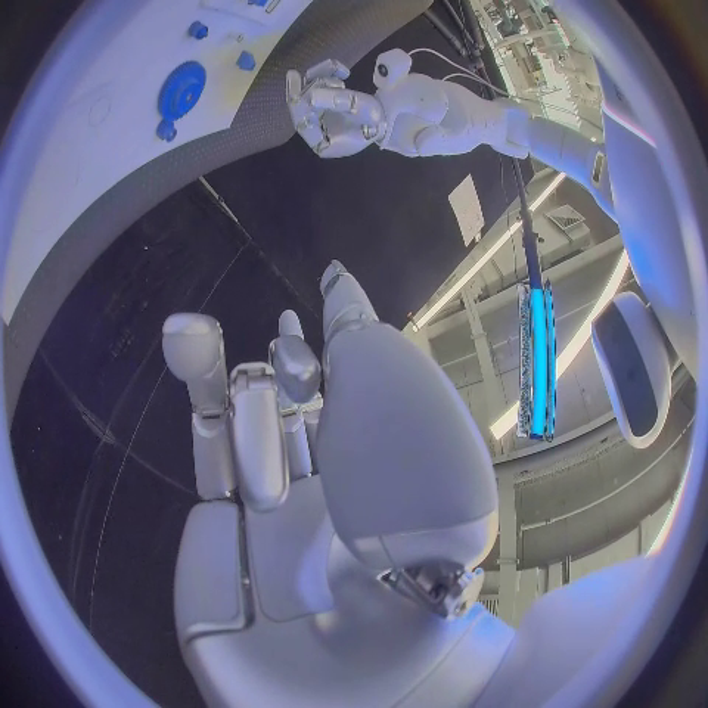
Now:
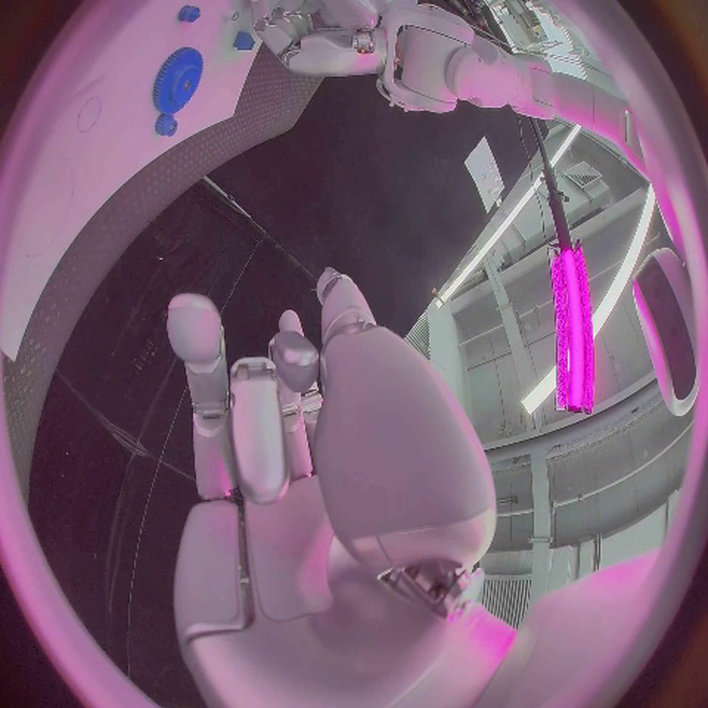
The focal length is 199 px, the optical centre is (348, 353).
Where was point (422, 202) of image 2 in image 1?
[404, 229]
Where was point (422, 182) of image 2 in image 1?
[406, 210]
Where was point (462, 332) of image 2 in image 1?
[437, 357]
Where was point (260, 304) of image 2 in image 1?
[238, 308]
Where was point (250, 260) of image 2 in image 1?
[233, 263]
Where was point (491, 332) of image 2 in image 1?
[465, 360]
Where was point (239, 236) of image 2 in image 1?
[225, 238]
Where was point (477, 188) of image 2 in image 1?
[458, 222]
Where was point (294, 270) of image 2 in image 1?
[274, 279]
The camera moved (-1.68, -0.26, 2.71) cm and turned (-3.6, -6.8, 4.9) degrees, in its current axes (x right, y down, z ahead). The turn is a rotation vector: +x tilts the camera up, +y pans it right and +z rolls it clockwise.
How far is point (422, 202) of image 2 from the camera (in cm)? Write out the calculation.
Same point in image 1: (404, 229)
Lens distortion: too large to triangulate
Depth ≈ 87.5 cm
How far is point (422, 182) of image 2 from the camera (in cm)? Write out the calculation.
Same point in image 1: (406, 210)
Lens distortion: too large to triangulate
Depth ≈ 81.9 cm
